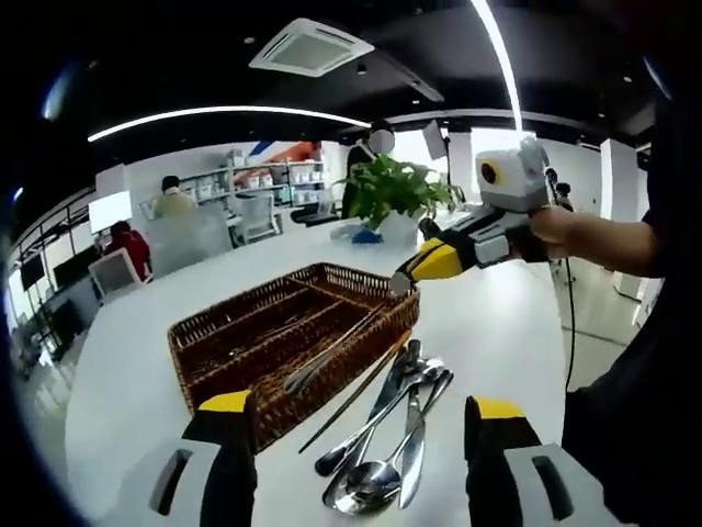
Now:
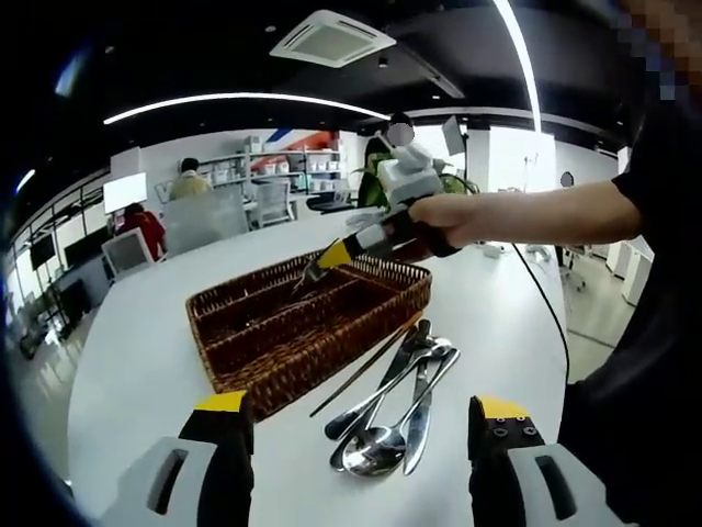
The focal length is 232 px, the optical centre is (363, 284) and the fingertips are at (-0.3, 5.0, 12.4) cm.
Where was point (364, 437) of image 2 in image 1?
[355, 477]
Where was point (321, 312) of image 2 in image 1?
[305, 338]
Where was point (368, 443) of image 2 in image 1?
[359, 483]
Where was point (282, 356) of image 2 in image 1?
[267, 388]
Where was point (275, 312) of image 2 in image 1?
[258, 340]
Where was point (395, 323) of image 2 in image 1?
[383, 346]
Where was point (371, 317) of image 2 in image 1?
[357, 343]
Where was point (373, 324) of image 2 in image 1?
[360, 351]
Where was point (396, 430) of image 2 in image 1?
[389, 465]
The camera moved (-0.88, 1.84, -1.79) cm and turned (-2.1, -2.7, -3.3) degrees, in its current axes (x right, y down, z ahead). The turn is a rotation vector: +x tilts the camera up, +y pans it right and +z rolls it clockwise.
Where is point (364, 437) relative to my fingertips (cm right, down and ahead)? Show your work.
In image 1: (355, 477)
Lens distortion: too large to triangulate
Estimated depth ≈ 15.0 cm
Right of the camera ≈ 0.1 cm
Down from the camera ≈ 11.7 cm
From the fingertips = (right, down, depth) − fingertips = (0.1, 11.7, 15.0) − (-0.3, 5.0, 12.4) = (0.4, 6.7, 2.6) cm
Is that point where the fingertips would close? no
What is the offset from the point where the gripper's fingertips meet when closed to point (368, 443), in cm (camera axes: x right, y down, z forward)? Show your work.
In image 1: (359, 483)
Lens distortion: too large to triangulate
Estimated depth ≈ 14.4 cm
Right of the camera ≈ 0.3 cm
Down from the camera ≈ 11.8 cm
From the fingertips = (right, down, depth) − fingertips = (0.3, 11.8, 14.4) − (-0.3, 5.0, 12.4) = (0.6, 6.8, 2.0) cm
Is that point where the fingertips would close? no
